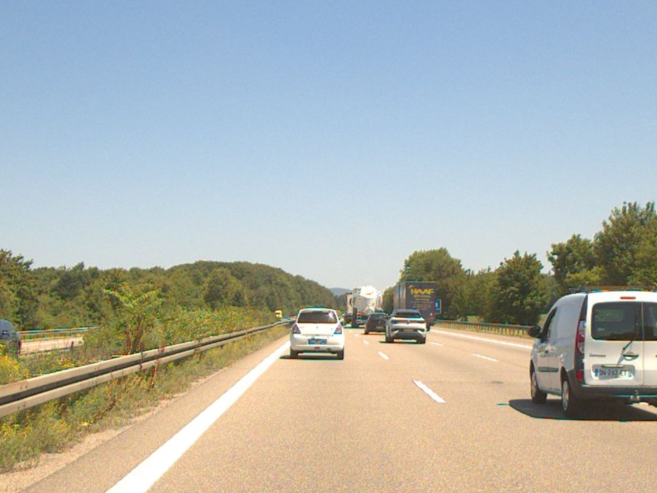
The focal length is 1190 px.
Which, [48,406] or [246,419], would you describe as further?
[246,419]

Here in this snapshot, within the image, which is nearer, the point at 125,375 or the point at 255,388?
the point at 125,375

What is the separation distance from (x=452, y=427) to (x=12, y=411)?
6.18 m

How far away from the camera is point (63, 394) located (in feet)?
47.1

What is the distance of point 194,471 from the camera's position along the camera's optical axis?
1129 cm

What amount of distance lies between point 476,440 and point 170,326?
615 inches

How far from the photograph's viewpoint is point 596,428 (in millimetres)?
15800

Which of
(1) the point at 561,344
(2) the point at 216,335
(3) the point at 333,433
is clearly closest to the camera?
(3) the point at 333,433

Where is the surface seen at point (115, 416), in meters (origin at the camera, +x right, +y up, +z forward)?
(-2.98, -2.28, 16.75)

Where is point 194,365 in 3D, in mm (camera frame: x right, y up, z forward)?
(-3115, -2629, 27734)

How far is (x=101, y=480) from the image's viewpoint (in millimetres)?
10659

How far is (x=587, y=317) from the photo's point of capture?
55.5 feet

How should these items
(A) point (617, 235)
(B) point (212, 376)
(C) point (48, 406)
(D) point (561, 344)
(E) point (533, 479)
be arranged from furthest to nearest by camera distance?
(A) point (617, 235) → (B) point (212, 376) → (D) point (561, 344) → (C) point (48, 406) → (E) point (533, 479)

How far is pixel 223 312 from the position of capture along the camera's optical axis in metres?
40.7

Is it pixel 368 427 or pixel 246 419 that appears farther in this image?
pixel 246 419

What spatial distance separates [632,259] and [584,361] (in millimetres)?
55077

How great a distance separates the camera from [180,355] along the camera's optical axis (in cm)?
2572

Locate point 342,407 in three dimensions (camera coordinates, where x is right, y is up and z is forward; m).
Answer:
(0.23, -2.46, 19.03)

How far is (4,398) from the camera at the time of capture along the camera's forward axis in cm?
1189

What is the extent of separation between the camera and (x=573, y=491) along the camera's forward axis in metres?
10.3

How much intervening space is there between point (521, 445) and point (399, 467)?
259 cm

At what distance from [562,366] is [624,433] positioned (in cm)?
281

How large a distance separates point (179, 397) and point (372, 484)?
10.6m
